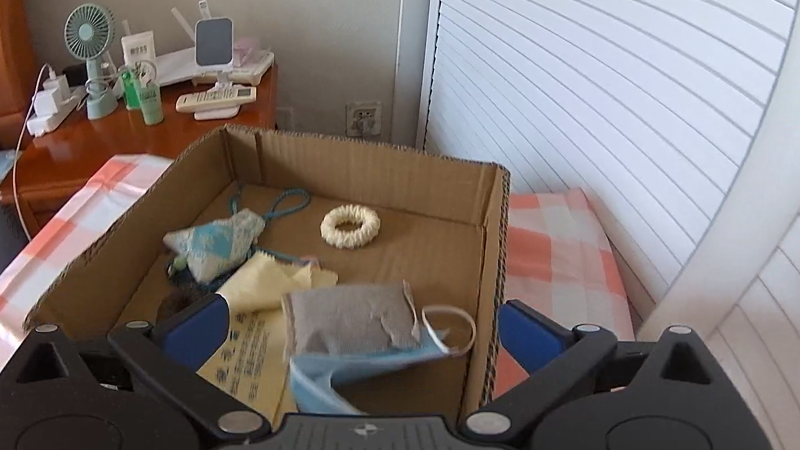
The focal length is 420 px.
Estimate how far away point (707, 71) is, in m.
0.228
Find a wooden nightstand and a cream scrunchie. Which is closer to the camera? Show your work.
Wooden nightstand: pixel (58, 164), depth: about 54.9 cm
Cream scrunchie: pixel (346, 214), depth: about 34.5 cm
Depths: 34.5 < 54.9
Closer to the camera: cream scrunchie
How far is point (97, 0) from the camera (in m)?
0.699
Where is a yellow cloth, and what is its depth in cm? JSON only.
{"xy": [249, 367], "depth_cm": 23.7}
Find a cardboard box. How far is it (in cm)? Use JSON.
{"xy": [443, 214], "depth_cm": 35.9}
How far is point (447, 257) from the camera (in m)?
0.326
